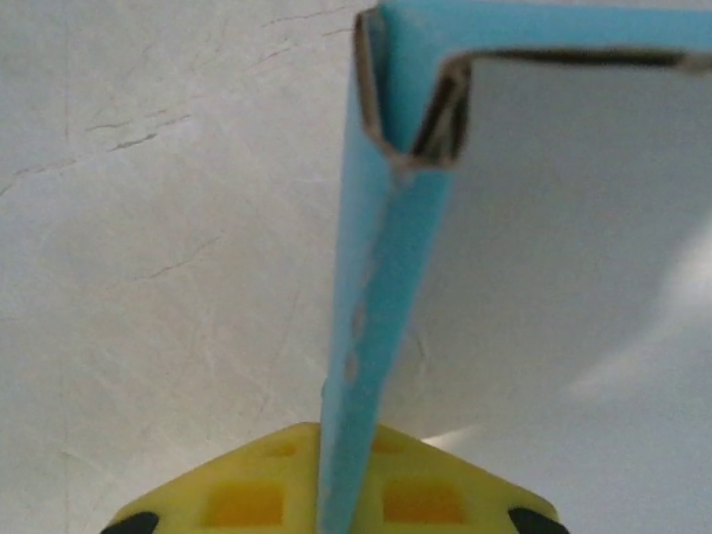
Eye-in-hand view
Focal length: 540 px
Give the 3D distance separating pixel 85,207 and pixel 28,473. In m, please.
They're about 0.05 meters apart.
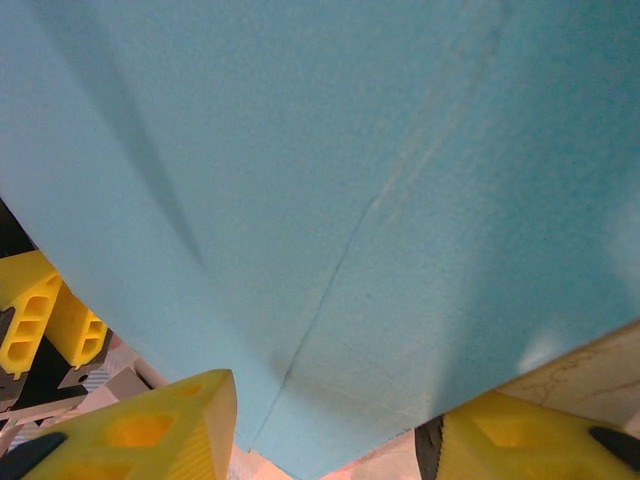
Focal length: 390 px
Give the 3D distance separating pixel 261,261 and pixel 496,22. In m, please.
They're about 0.06 meters apart.
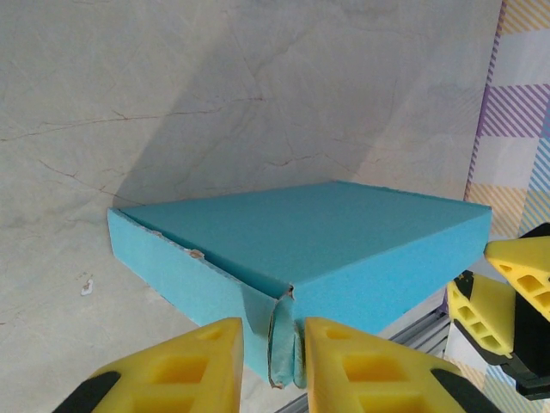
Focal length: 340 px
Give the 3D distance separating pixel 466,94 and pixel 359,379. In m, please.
They're about 0.55 meters apart.
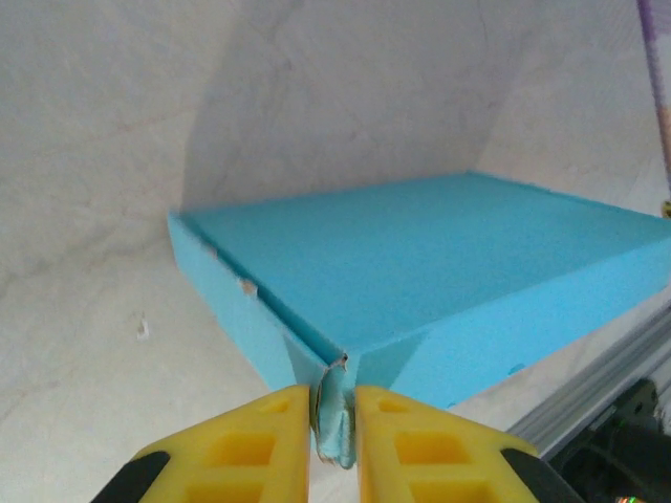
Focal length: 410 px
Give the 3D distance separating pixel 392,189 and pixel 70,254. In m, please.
They're about 0.17 meters apart.
